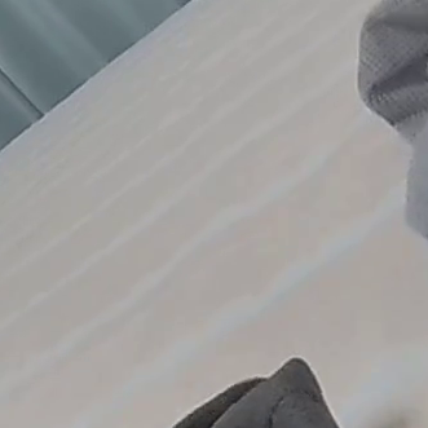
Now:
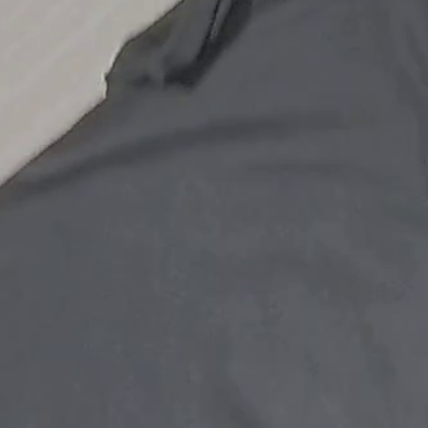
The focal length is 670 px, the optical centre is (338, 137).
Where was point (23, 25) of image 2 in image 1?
out of view
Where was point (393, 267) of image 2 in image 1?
out of view
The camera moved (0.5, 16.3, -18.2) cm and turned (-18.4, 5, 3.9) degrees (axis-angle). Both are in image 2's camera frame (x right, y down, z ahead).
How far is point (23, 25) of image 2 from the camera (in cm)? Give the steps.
In image 1: out of view, so can't triangulate
Depth ≈ 58.5 cm
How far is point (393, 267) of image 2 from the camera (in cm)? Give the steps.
In image 1: out of view, so can't triangulate
Depth ≈ 21.0 cm
